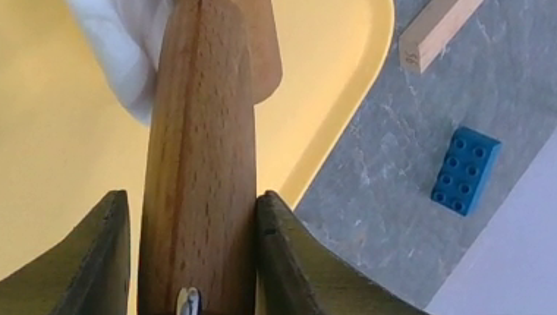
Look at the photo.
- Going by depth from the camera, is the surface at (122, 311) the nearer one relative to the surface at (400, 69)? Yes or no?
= yes
